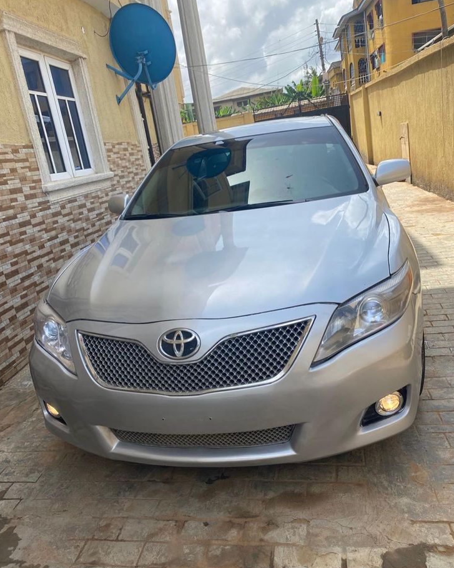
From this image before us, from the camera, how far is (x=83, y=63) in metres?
6.39

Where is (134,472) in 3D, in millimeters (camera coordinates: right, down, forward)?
(-484, 986, 2513)

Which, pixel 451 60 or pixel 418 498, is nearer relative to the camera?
pixel 418 498

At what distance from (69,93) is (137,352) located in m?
5.35

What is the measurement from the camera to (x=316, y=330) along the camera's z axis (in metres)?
1.91

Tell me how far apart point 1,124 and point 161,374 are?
3479mm

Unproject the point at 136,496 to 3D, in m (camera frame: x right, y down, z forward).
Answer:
(-0.44, 1.03, 2.34)

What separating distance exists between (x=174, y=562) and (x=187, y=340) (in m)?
0.89

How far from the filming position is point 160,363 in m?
2.00

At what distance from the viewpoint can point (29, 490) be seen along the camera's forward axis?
2501mm

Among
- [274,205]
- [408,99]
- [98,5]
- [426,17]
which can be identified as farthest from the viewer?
[426,17]

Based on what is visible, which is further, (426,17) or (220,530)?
(426,17)

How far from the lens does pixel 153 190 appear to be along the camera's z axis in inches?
141

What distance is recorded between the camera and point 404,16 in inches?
1201

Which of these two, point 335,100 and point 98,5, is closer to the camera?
point 98,5

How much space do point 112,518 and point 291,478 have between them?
2.80 feet

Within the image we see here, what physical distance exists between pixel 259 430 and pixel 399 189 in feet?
32.3

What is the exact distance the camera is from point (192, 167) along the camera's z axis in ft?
11.7

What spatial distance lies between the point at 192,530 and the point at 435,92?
865 centimetres

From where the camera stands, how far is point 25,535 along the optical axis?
219 centimetres

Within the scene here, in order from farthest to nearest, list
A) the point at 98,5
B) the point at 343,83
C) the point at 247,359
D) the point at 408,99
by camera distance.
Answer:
the point at 343,83 > the point at 408,99 > the point at 98,5 > the point at 247,359

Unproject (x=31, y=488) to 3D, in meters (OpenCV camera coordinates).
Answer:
(-1.02, 1.07, 2.51)

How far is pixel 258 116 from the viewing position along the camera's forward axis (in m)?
27.4
